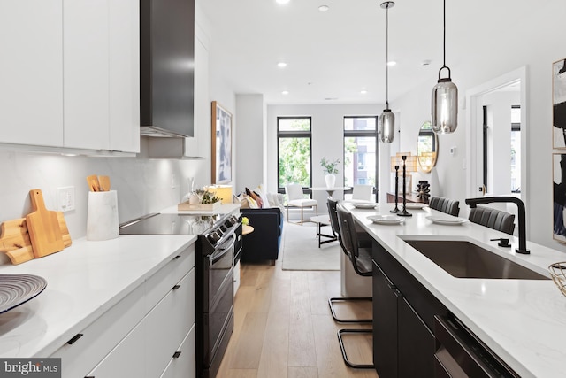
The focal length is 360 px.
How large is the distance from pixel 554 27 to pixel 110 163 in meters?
3.81

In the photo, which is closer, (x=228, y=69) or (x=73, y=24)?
(x=73, y=24)

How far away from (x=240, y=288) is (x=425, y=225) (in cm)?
224

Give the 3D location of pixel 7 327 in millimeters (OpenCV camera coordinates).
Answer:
(-642, 321, 833)

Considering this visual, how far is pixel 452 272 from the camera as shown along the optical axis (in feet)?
6.29

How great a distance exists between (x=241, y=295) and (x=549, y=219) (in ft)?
9.85

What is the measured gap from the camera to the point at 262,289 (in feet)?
12.4

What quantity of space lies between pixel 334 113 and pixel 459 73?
12.6 feet

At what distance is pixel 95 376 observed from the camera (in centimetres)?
97

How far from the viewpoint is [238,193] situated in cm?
739

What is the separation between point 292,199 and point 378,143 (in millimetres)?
2595

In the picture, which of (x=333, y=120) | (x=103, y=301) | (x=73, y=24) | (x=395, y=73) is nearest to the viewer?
(x=103, y=301)

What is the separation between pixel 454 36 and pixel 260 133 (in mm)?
4113

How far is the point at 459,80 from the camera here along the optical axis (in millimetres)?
5129

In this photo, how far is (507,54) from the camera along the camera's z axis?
3910mm

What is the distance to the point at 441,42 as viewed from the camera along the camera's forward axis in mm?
4234

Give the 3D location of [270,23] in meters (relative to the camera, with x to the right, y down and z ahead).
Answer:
(-0.13, -1.68, 3.64)

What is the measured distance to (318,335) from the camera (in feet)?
9.09

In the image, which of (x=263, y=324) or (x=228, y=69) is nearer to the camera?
(x=263, y=324)

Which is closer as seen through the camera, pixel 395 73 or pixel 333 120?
pixel 395 73

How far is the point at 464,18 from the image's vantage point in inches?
138

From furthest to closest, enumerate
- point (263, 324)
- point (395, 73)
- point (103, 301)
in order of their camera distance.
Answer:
1. point (395, 73)
2. point (263, 324)
3. point (103, 301)

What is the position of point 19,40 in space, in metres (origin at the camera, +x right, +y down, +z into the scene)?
(-0.77, -0.44, 1.05)
